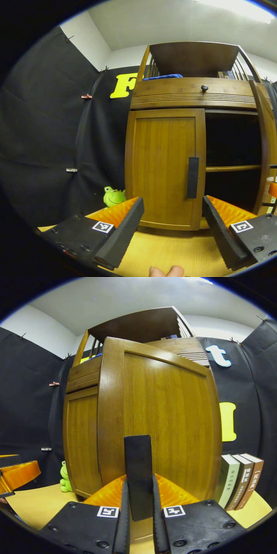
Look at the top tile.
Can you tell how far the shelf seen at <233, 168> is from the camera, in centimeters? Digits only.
29
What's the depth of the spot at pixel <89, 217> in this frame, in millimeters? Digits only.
89
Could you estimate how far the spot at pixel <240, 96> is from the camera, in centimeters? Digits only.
31
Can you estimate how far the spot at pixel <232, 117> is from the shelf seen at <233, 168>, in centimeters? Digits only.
23
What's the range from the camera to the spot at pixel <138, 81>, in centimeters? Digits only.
52
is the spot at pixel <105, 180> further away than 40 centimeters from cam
Yes.
